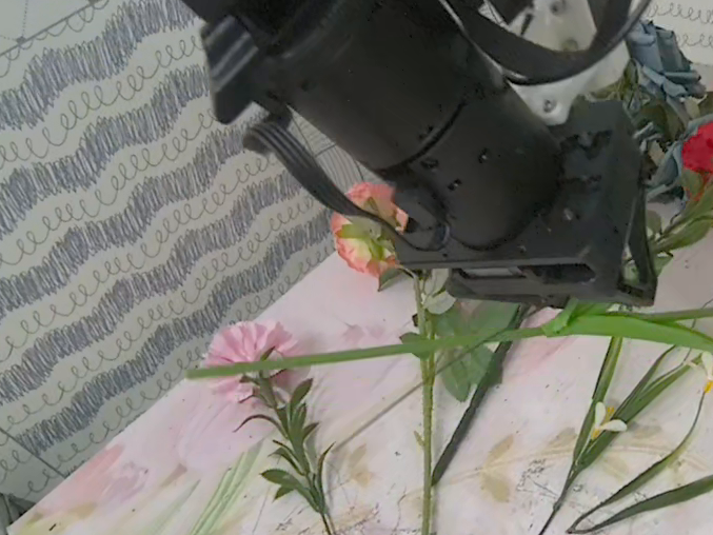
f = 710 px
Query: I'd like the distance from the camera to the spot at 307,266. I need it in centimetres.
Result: 80.4
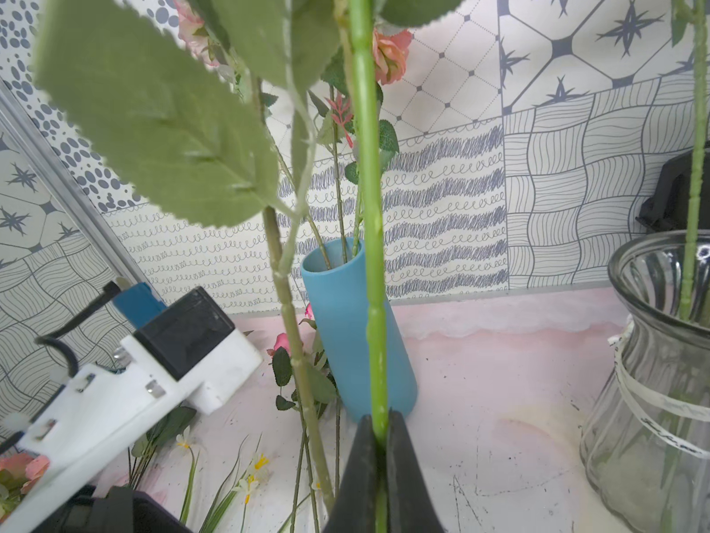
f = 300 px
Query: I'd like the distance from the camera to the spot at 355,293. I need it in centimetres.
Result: 28.7
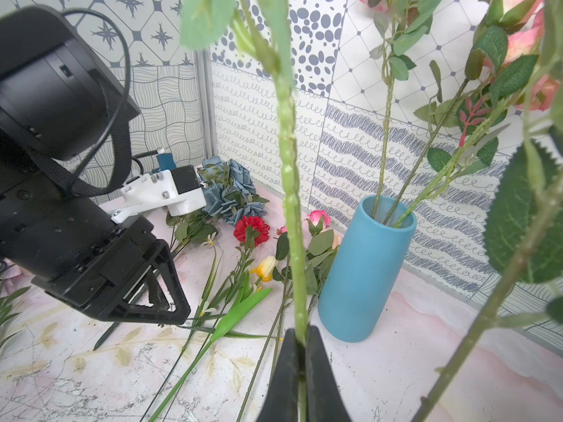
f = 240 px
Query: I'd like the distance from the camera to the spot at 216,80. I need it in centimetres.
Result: 67.9
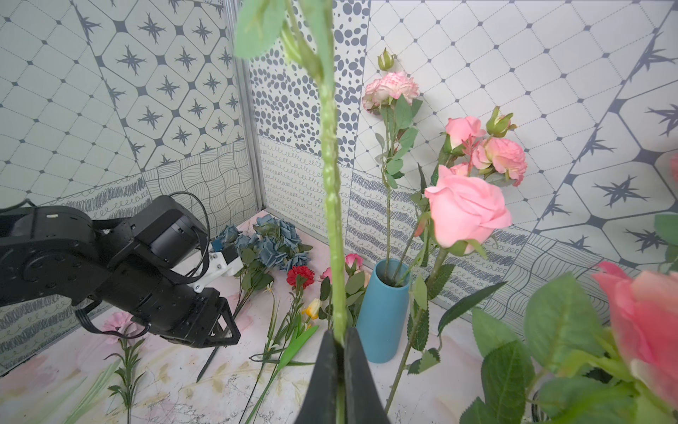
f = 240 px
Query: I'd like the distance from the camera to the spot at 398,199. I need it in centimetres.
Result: 61.2
